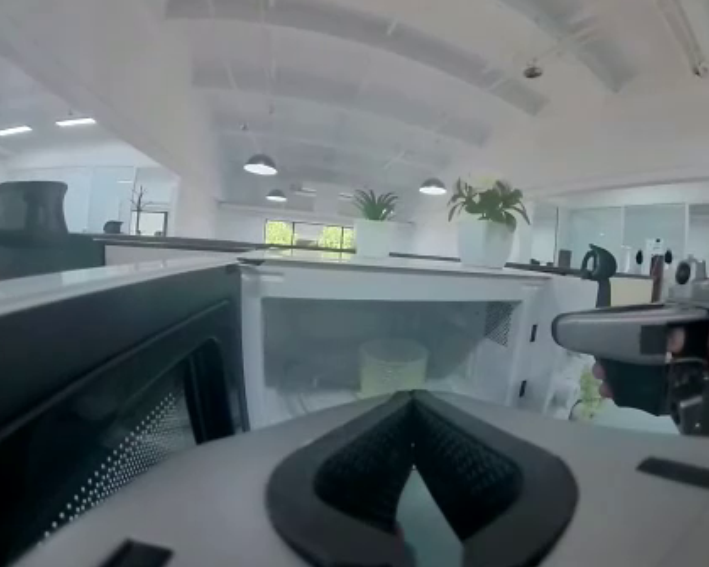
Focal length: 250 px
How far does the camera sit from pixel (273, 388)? 1.2 feet
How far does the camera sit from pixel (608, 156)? 6.8 feet
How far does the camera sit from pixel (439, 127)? 12.1 feet
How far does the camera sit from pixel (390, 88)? 10.1 feet
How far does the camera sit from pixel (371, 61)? 8.7 feet
